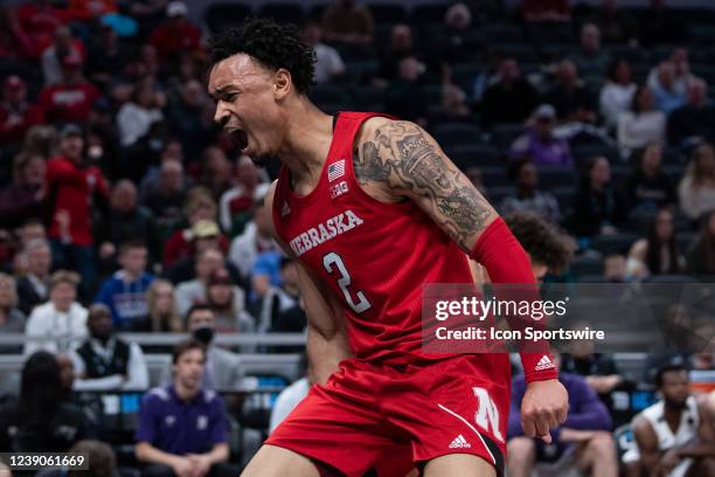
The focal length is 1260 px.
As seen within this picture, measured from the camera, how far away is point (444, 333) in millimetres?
4051

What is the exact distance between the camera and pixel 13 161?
12055mm

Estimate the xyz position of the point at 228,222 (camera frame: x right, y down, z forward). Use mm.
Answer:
(-1180, -144, 11516)

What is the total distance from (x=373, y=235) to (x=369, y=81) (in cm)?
1047

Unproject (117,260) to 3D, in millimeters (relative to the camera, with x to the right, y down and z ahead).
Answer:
(-2085, 188, 10945)

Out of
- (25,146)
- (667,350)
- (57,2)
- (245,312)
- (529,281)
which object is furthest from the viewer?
(57,2)

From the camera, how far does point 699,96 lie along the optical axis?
46.9ft

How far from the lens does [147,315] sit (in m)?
9.70

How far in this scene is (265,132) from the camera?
13.3 feet

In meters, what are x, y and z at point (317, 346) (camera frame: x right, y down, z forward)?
(-0.14, 0.38, 4.46)

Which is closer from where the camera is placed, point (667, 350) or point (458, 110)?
point (667, 350)

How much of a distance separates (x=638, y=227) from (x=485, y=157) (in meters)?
1.72

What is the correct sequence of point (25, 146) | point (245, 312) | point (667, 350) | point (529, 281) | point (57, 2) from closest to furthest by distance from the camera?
point (529, 281) < point (667, 350) < point (245, 312) < point (25, 146) < point (57, 2)

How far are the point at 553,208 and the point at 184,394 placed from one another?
5164 millimetres

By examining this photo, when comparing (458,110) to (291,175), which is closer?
(291,175)

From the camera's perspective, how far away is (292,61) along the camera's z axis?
13.6 ft

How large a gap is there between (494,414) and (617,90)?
1085 cm

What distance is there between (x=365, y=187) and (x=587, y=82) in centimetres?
1152

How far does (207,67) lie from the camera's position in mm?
4266

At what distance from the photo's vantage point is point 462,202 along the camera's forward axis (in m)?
3.84

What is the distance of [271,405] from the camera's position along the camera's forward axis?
27.8 feet

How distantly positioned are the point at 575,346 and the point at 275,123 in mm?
1584

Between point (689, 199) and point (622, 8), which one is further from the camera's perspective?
point (622, 8)
